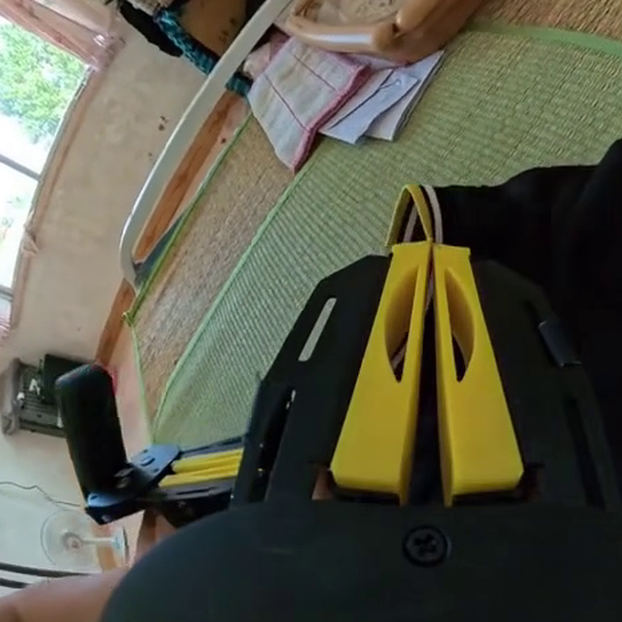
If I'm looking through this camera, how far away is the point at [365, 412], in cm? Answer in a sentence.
The point at [365, 412] appears at a camera distance of 7.3 cm.
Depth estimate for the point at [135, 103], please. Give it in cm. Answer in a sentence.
In this image, the depth of the point at [135, 103] is roughly 229.1 cm.
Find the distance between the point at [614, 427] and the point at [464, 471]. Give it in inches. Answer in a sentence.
As the crow flies, the point at [614, 427] to the point at [464, 471] is 5.4 in.
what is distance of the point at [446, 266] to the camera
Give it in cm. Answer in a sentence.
Seen from the camera, the point at [446, 266] lies at a depth of 10.0 cm.
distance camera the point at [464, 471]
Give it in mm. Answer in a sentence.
The distance from the camera to the point at [464, 471] is 60 mm.
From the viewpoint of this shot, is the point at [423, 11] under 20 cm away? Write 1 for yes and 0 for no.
0
